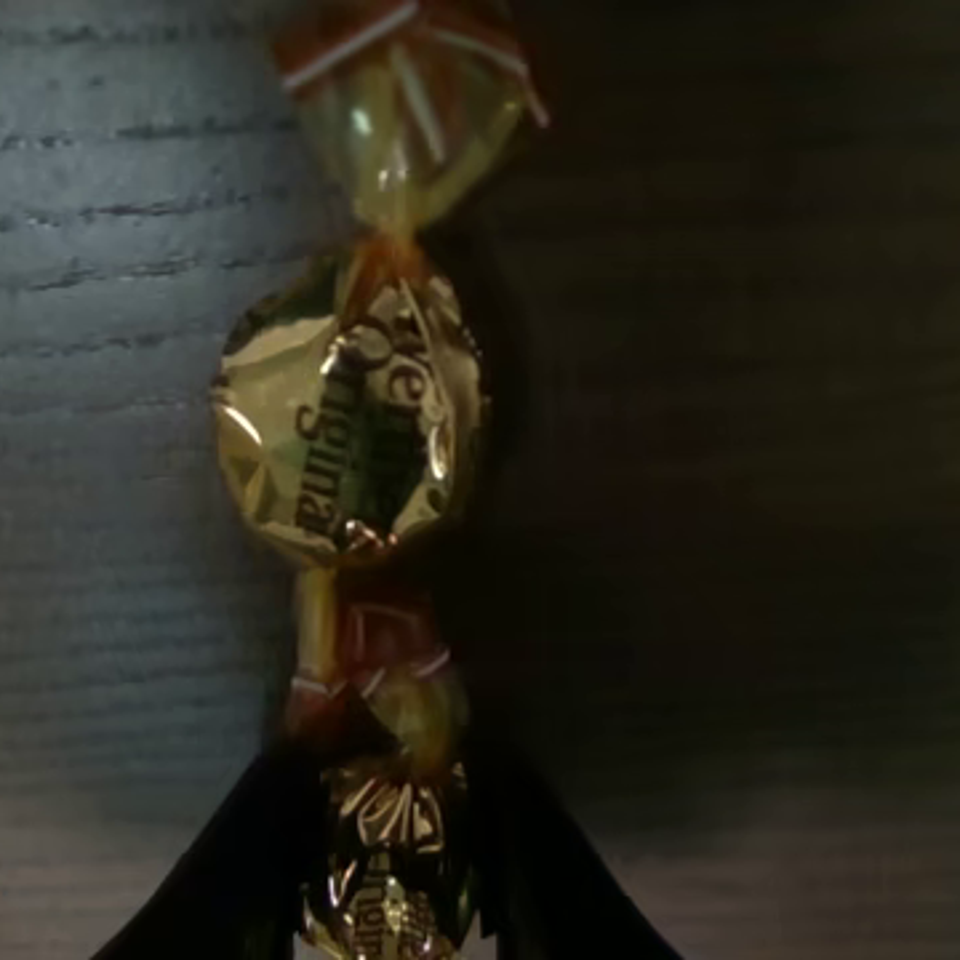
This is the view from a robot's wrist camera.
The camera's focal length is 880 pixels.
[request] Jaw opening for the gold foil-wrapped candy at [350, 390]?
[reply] 2.2 centimetres
